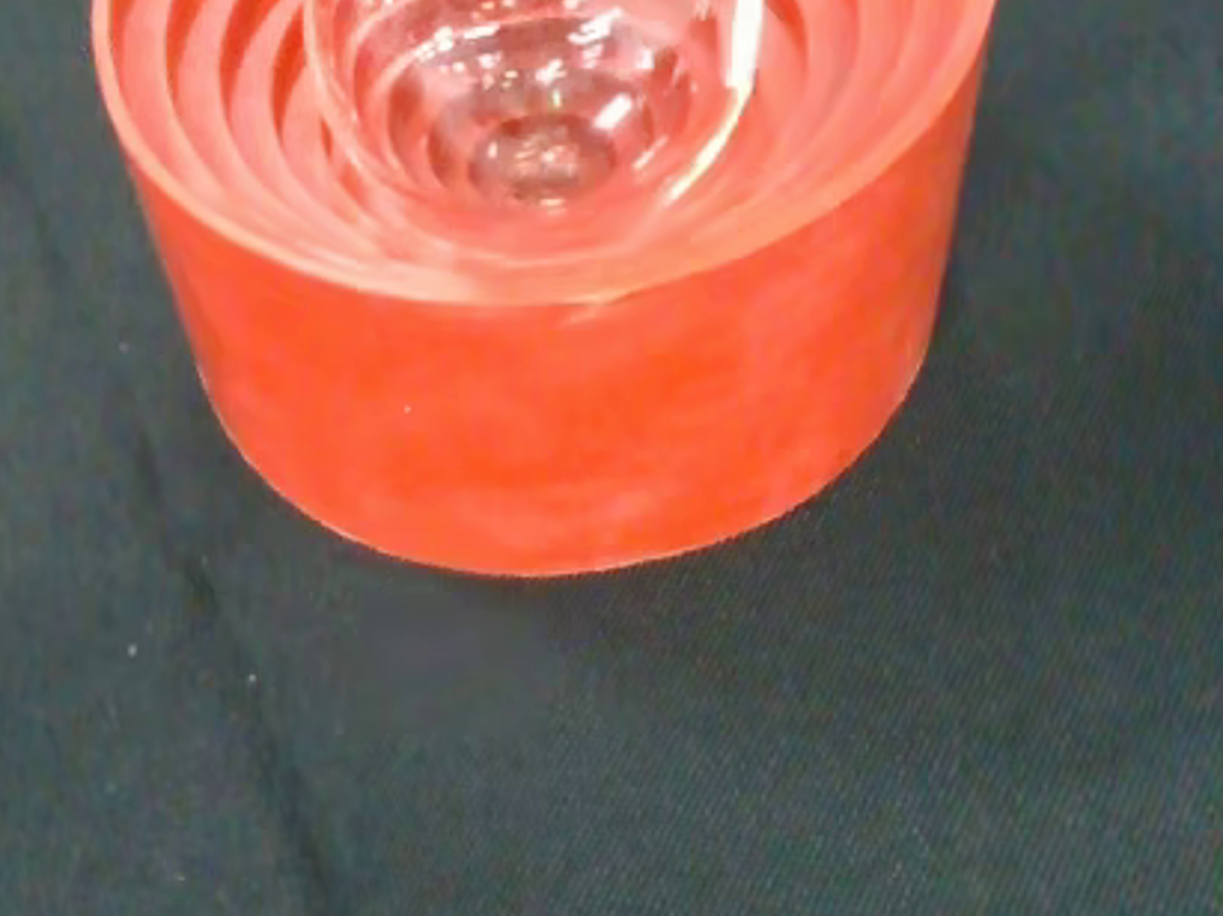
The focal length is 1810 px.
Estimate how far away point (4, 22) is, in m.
0.274
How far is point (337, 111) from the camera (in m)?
0.195
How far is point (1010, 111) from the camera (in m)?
0.236
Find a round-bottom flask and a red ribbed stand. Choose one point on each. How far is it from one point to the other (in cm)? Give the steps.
Round-bottom flask: at (531, 19), depth ≈ 18.6 cm
Red ribbed stand: at (632, 405), depth ≈ 18.0 cm
Offset in the image plane ≈ 4.1 cm
Depth offset = 18.6 − 18.0 = 0.6 cm
Total distance = √(offset in the image plane² + depth offset²) = √(4.1² + 0.6²) = 4.1 cm
